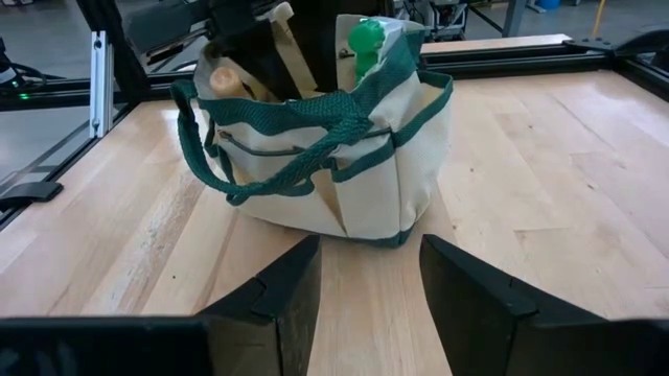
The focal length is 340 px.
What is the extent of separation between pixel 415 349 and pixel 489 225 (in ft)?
0.417

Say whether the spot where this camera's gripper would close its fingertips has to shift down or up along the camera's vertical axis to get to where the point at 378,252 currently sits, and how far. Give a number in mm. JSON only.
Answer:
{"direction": "down", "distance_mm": 30}

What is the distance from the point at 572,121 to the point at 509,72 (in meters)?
0.144

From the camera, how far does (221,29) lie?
0.654 ft

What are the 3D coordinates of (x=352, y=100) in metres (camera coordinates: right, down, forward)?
(0.008, -0.044, 0.166)

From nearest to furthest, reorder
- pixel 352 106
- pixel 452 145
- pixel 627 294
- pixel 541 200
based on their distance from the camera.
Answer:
1. pixel 352 106
2. pixel 627 294
3. pixel 541 200
4. pixel 452 145

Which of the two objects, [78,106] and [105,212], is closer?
[105,212]

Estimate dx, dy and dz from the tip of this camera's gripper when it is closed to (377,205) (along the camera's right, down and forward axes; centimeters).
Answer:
(1.6, -0.9, 10.9)

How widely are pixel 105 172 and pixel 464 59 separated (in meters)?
0.518

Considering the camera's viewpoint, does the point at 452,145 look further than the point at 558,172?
Yes

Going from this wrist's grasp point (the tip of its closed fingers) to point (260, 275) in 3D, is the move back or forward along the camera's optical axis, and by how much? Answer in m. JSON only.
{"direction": "back", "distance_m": 0.033}

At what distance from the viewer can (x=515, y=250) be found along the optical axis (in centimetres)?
25.6

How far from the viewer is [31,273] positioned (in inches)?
10.78

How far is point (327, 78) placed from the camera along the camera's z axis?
0.771ft

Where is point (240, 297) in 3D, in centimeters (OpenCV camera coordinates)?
(-1.9, 2.1, 6.5)

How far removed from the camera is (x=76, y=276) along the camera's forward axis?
26.7cm

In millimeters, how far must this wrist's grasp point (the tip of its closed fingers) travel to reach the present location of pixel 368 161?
92

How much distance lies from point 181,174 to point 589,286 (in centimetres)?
37.5

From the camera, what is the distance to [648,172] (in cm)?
31.0

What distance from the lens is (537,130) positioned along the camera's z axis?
0.385 m

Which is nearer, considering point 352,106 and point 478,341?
point 478,341

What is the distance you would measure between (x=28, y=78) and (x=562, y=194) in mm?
803

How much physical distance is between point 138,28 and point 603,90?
0.526 metres

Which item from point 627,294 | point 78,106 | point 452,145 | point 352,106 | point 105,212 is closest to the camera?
point 352,106

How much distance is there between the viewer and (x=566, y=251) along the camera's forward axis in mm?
251

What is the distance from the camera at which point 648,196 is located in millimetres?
287

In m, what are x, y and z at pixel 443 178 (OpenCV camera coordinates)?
(0.104, -0.012, 0.330)
